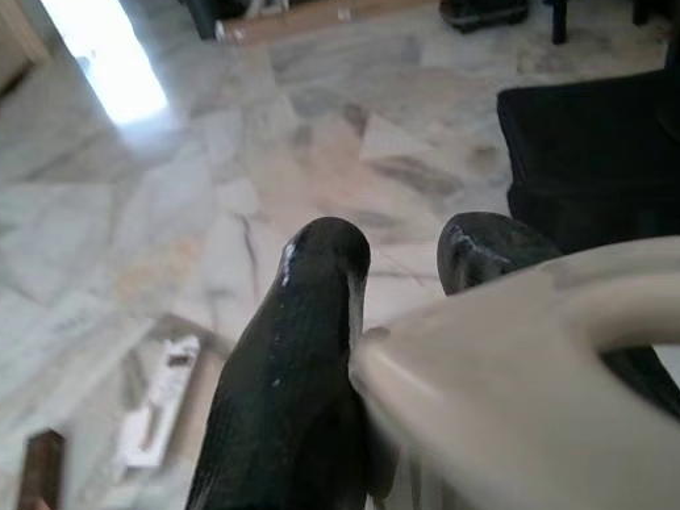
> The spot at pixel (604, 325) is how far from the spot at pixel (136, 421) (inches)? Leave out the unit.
40
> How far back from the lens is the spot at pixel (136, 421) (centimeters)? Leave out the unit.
97
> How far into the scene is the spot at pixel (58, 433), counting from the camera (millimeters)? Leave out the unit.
1020
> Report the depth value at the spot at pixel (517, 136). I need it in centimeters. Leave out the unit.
97
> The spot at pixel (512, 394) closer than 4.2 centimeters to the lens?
no
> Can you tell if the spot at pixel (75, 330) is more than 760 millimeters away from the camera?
yes
